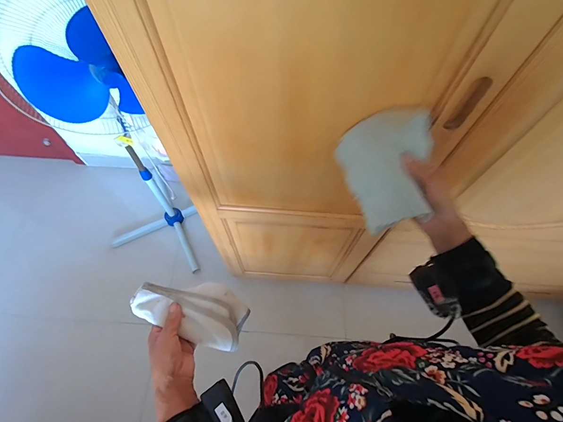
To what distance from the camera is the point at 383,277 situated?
127.4 cm

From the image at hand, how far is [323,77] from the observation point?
1.341ft

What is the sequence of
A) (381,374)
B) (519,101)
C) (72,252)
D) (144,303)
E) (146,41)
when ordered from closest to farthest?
(381,374)
(146,41)
(519,101)
(144,303)
(72,252)

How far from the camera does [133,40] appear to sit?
1.215 feet

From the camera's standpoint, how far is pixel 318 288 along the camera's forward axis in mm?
1461

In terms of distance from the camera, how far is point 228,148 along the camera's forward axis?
556 mm

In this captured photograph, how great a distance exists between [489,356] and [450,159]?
357mm

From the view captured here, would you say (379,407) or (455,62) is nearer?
(379,407)

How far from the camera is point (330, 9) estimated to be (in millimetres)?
330

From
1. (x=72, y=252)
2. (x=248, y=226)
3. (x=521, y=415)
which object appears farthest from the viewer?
(x=72, y=252)

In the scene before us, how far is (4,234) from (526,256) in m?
2.552

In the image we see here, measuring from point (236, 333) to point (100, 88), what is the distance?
622 mm

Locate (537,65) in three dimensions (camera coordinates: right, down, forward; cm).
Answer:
(31.2, -17.7, 38.4)

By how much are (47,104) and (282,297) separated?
113.9 cm

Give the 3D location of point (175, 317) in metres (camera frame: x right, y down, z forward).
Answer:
(-0.163, 0.163, 0.483)

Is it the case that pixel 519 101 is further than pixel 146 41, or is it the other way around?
pixel 519 101

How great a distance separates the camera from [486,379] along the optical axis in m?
0.232

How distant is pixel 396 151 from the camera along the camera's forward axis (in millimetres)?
419

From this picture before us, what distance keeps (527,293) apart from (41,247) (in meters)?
2.644

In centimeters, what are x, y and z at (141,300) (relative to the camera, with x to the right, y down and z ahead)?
(-22.4, 14.4, 50.4)

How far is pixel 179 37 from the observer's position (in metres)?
0.370

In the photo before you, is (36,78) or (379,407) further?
(36,78)

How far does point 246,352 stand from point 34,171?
5.586 feet
